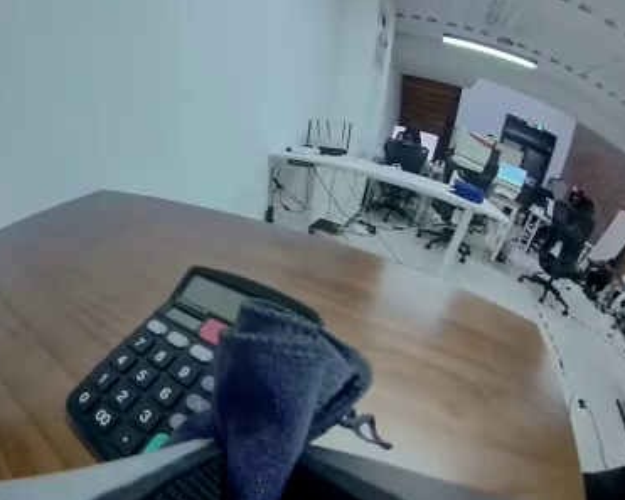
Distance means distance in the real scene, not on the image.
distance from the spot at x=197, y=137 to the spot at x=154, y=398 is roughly 1011 mm
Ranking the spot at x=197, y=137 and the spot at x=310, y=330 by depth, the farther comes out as the spot at x=197, y=137.
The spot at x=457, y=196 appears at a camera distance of 1168 mm.
